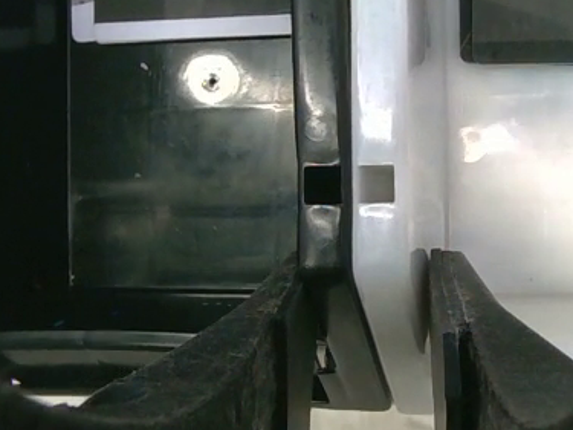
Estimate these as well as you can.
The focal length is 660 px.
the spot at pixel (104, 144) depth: 22.3 centimetres.
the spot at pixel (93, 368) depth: 17.5 centimetres.
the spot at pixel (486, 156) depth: 18.6 centimetres.
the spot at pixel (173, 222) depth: 21.6 centimetres.
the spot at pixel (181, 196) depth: 21.5 centimetres.
